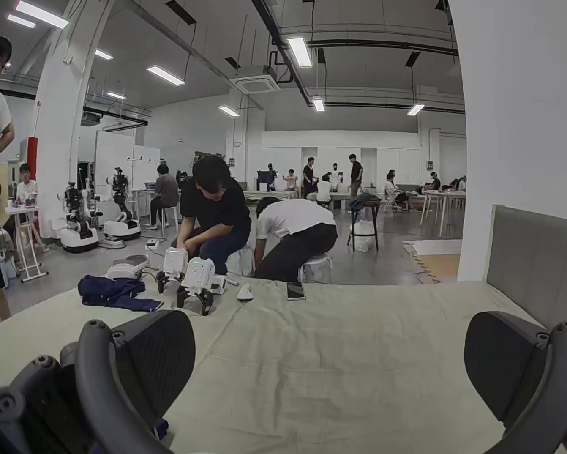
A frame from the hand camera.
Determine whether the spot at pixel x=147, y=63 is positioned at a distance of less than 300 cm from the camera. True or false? false
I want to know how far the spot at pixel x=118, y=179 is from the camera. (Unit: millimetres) 3529
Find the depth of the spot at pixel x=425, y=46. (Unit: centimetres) 328.9
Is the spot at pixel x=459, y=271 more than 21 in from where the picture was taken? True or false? true
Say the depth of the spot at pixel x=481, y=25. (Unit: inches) 26.8
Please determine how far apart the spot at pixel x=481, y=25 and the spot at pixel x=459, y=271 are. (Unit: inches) 63.0
